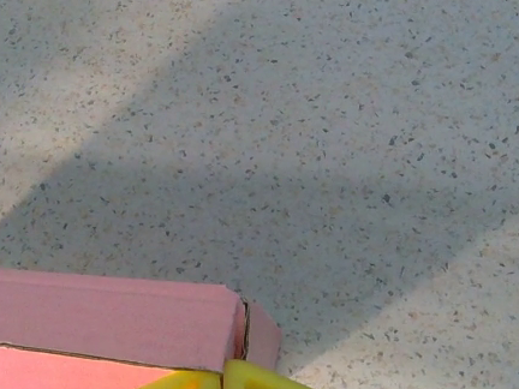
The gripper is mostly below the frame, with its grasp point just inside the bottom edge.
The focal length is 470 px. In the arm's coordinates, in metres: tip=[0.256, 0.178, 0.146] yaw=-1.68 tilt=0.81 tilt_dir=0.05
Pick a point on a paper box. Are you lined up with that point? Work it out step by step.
Paper box: at (35, 339)
Spot straight below the gripper: (270, 381)
Gap right in the picture ≈ -0.041 m
Gap up in the picture ≈ 0.010 m
Picture right, in the arm's axes = (cos(yaw), sin(yaw)) = (cos(-1.68), sin(-1.68)) = (-0.109, -0.994)
Picture up, in the arm's axes = (-sin(yaw), cos(yaw)) = (0.994, -0.109)
Move = gap right × picture right + gap up × picture up = -0.041 × (-0.109, -0.994) + 0.010 × (0.994, -0.109) = (0.014, 0.040) m
New position = tip + move = (0.256, 0.178) + (0.014, 0.040) = (0.270, 0.218) m
Length of the move = √(0.014² + 0.040²) = 0.042 m
Lined up (within 0.02 m)? 0.042 ≥ 0.02, so no
